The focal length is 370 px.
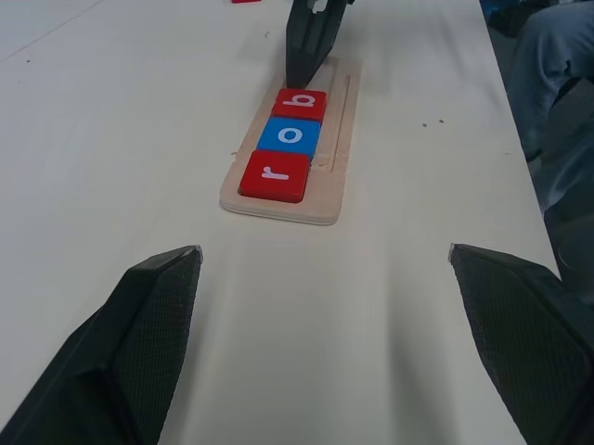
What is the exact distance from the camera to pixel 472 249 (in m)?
0.095

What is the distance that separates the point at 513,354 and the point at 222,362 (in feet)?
0.375

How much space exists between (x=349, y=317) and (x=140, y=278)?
11.4 centimetres

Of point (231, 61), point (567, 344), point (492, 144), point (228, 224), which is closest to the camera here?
point (567, 344)

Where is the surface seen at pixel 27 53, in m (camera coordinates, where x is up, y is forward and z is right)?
(0.151, 0.327, -0.240)

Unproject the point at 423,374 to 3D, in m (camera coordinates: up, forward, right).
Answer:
(-0.063, 0.152, 0.052)

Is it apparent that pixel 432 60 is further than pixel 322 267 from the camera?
Yes

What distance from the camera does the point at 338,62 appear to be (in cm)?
32.0

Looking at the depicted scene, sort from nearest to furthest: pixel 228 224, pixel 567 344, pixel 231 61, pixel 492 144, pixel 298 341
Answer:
pixel 567 344 → pixel 298 341 → pixel 228 224 → pixel 492 144 → pixel 231 61

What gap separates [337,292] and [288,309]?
25 mm

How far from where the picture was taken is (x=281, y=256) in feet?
0.626

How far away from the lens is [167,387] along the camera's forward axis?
7.7 centimetres

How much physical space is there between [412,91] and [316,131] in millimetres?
104

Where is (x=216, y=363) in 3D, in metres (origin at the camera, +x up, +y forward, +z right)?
(-0.059, 0.155, -0.034)

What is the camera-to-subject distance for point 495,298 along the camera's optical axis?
83 millimetres

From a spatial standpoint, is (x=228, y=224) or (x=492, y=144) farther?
(x=492, y=144)

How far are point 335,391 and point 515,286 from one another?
0.095 metres

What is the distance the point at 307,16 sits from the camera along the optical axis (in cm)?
26.0

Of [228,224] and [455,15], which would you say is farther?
[455,15]

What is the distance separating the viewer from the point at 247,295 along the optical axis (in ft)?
0.577

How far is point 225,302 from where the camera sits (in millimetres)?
173

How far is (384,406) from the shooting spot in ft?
0.473

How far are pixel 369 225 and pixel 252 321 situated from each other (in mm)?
82
